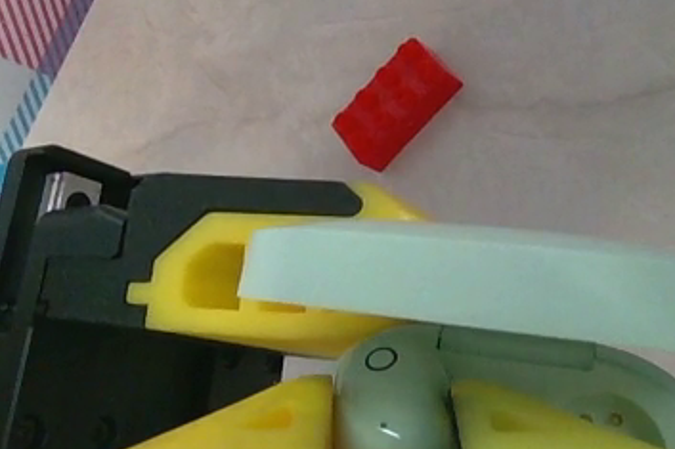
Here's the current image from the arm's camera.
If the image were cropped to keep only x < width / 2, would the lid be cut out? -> yes
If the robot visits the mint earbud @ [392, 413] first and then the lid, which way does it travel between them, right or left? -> right
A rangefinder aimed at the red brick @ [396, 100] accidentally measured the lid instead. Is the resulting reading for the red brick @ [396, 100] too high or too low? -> too low
